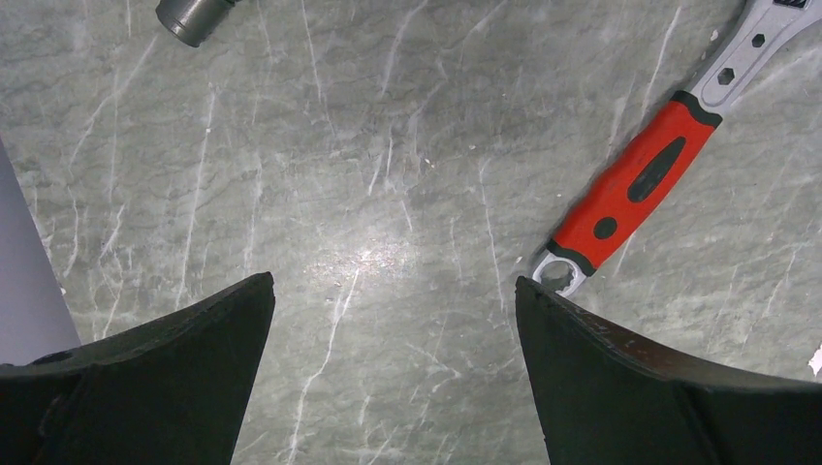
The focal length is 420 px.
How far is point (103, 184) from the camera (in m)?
0.252
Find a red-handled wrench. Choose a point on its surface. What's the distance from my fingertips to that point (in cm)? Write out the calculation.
Where the fingertips would meet: at (392, 284), depth ≈ 14.9 cm
Red-handled wrench: at (629, 189), depth ≈ 22.9 cm
Ahead = object depth - fingertip depth = 22.9 - 14.9 = 8.0 cm
Right of the fingertips ≈ 12.7 cm
Down from the fingertips ≈ -4.3 cm
Straight-line distance = √(ahead² + right² + down²) = √(8.0² + 12.7² + (-4.3)²) = 15.6 cm
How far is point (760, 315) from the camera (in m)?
0.270
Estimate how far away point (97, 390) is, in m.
0.066
